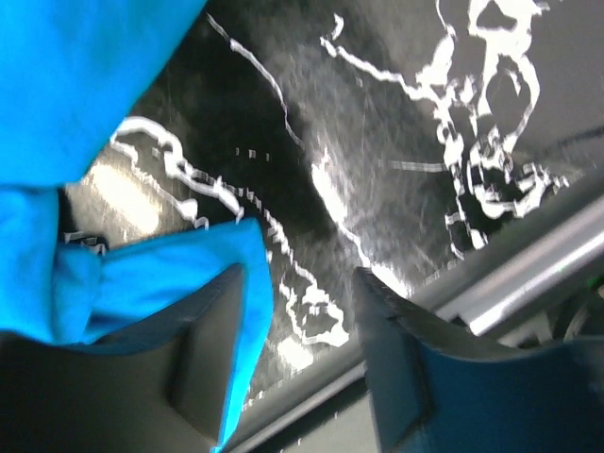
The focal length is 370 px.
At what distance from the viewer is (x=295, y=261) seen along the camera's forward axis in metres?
0.165

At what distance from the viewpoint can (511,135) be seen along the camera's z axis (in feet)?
0.527

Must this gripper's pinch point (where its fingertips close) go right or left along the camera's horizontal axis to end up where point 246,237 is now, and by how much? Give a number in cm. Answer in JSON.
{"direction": "left", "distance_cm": 2.2}

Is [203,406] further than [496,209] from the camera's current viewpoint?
No

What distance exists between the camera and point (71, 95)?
11.3 cm

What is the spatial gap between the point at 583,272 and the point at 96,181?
240mm

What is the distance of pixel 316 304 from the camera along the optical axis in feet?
0.579

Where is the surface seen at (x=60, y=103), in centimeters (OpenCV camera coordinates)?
(-7.6, -3.9, 11.3)

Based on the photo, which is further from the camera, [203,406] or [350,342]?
[350,342]

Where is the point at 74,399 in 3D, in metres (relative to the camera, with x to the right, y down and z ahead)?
(-0.028, 0.021, 0.044)

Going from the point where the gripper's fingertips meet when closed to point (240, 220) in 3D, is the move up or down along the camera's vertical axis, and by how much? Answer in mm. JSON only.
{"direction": "up", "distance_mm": 23}

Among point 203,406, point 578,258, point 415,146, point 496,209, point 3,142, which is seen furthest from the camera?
point 578,258

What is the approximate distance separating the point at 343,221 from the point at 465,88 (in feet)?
0.241

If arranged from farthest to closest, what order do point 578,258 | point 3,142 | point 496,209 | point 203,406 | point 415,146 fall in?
point 578,258 > point 496,209 > point 415,146 > point 3,142 > point 203,406

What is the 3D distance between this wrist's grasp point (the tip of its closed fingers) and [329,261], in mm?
24

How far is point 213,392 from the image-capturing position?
0.317 feet

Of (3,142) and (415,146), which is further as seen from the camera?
(415,146)

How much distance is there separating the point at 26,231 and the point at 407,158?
0.144 meters

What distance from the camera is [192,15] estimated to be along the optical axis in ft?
0.386

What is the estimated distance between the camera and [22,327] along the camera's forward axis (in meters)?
0.122

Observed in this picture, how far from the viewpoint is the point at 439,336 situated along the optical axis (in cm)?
8.1

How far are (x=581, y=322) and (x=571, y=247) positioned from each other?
4.0cm

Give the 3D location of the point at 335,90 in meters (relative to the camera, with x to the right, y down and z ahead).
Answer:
(0.012, -0.053, 0.138)

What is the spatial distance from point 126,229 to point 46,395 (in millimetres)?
113

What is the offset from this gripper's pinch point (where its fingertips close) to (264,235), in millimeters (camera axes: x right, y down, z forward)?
(-14, -17, 7)

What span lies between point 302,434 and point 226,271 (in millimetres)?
133

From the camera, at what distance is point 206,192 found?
14.4 cm
